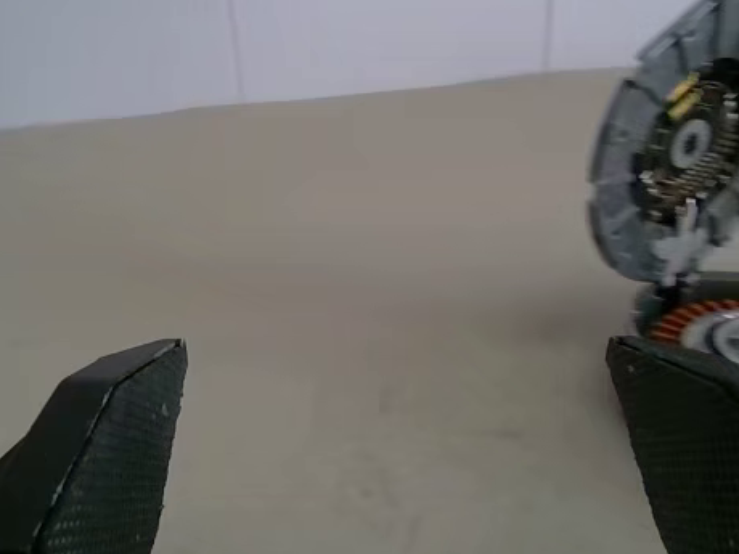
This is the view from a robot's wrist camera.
Tell me which of the spot at pixel x=159, y=350 and the spot at pixel x=649, y=142 is more distant from the lens.
the spot at pixel x=649, y=142

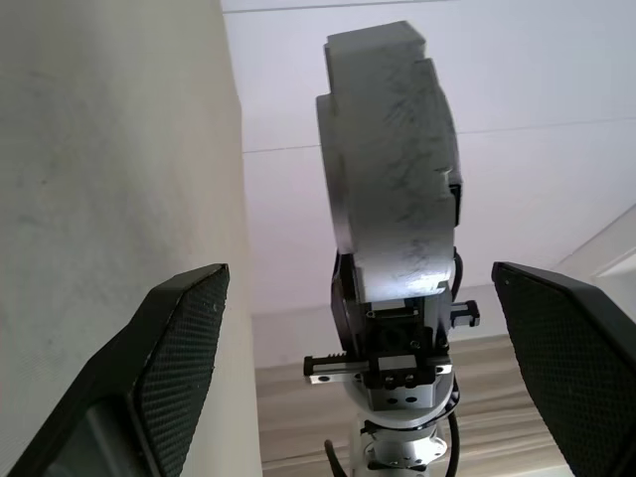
Tell me which of the spot at pixel x=585, y=446 and the spot at pixel x=412, y=437 is more distant from the lens.
the spot at pixel x=412, y=437

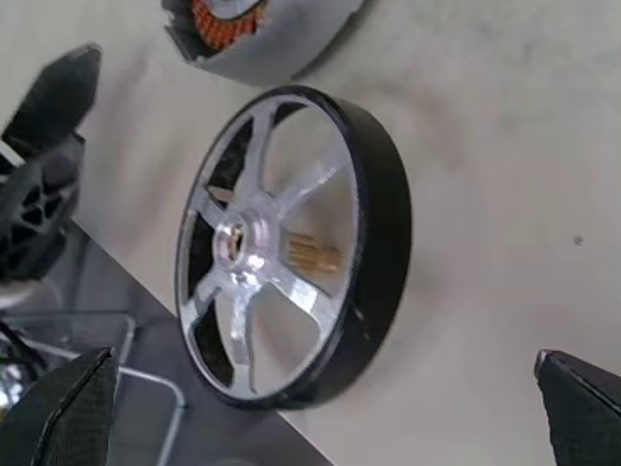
Tell me which of the spot at pixel x=49, y=397 and the spot at pixel x=344, y=61 is more distant from the lens.
the spot at pixel x=344, y=61

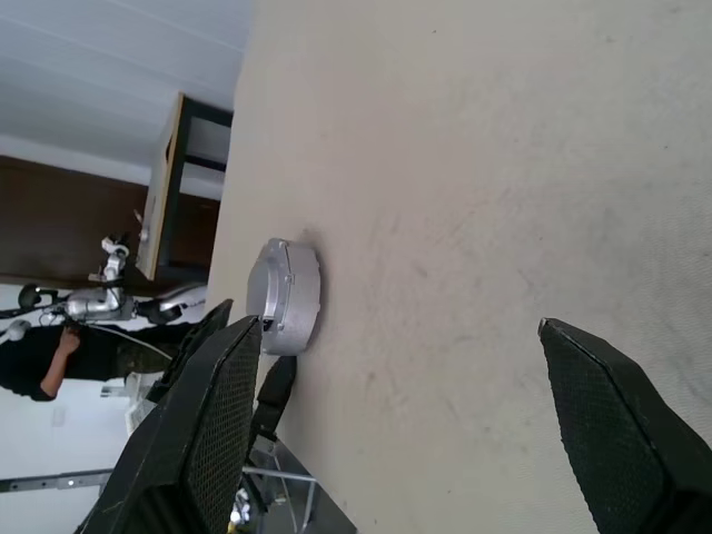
Tell me which of the spot at pixel x=559, y=349 and the spot at pixel x=391, y=510 is more distant from the lens.
the spot at pixel x=391, y=510

